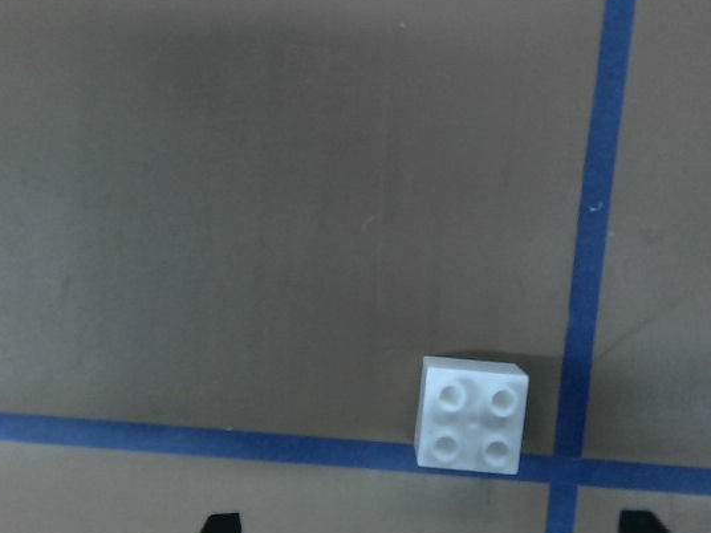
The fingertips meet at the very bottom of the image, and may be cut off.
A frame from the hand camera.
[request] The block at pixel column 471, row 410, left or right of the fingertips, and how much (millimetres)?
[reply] 15 mm right, more or less.
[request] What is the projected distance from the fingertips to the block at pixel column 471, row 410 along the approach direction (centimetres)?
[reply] 3.4 cm along the approach axis.
